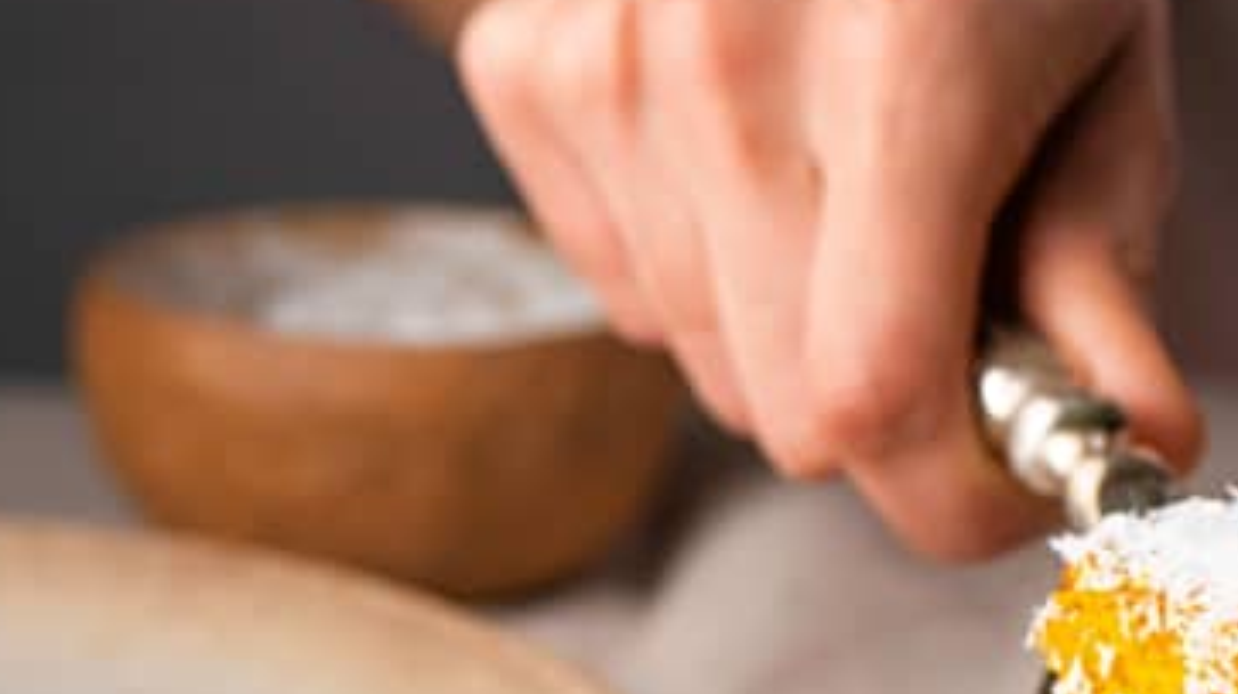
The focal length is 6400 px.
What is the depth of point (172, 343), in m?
1.148
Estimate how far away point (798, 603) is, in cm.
115.3
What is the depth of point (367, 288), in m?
1.215
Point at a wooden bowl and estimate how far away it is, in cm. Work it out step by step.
Pixel: (371, 391)
Endpoints: (70, 323), (672, 452)
Size in the image = √((672 − 70)² + (452 − 323)²) = 616 px
Actual size ≈ 11.1 cm
Depth = focal length × actual size / size in the image = 6400 × 11.1 / 616 = 115.3 cm
